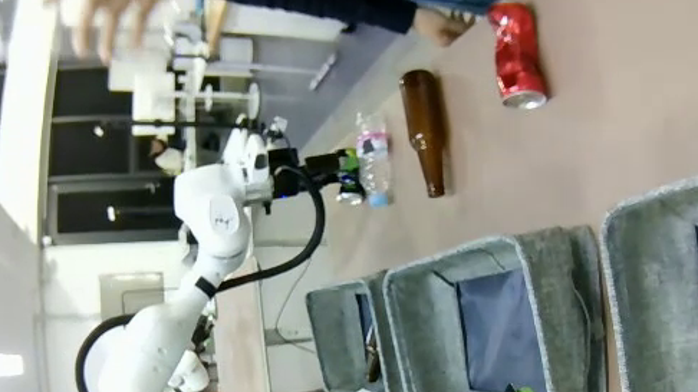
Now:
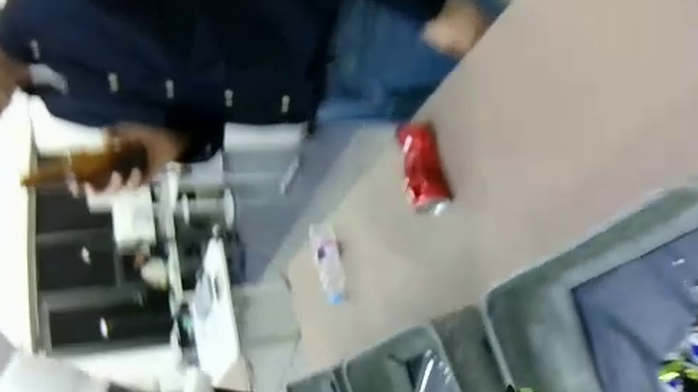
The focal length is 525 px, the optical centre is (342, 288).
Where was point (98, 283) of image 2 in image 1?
[110, 171]
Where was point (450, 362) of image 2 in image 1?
[534, 291]
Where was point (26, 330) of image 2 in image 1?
[33, 214]
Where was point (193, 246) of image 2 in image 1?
[211, 139]
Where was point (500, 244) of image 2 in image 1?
[604, 160]
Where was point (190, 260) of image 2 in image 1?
[207, 153]
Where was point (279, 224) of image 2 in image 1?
[305, 125]
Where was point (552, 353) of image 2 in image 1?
[664, 301]
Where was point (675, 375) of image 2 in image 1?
out of view
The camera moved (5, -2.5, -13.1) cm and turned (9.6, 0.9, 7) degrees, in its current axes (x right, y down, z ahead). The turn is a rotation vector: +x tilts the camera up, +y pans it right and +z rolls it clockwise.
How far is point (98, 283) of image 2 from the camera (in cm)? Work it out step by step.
Match in image 1: (110, 171)
Lens distortion: too large to triangulate
Depth: about 562.5 cm
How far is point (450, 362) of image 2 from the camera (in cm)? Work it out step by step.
Match in image 1: (534, 291)
Lens distortion: too large to triangulate
Depth: about 58.9 cm
